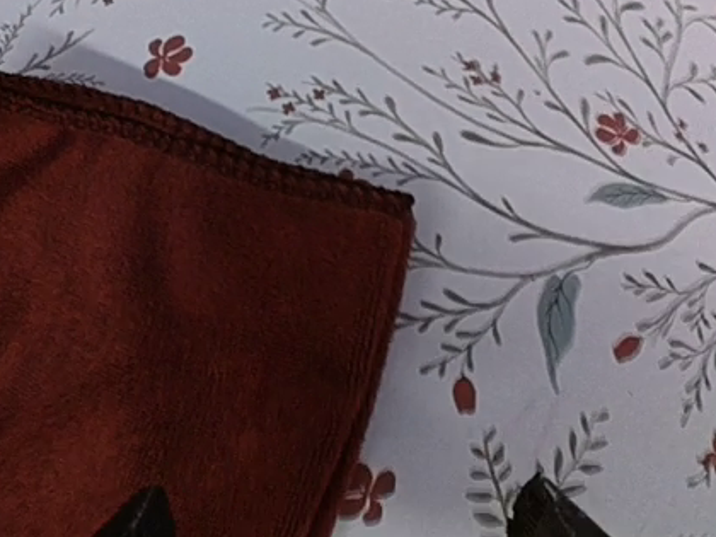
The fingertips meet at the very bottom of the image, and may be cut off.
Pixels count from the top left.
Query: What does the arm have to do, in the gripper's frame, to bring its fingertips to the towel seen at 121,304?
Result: Left 55 millimetres; up 8 millimetres; forward 54 millimetres
